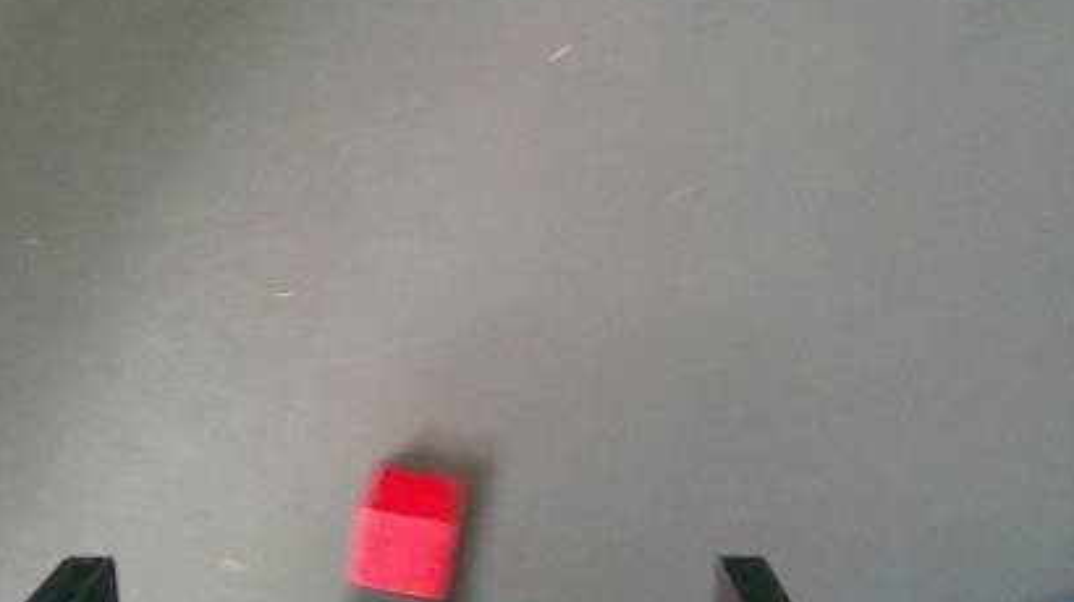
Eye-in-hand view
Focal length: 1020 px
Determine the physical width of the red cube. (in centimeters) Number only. 4.1
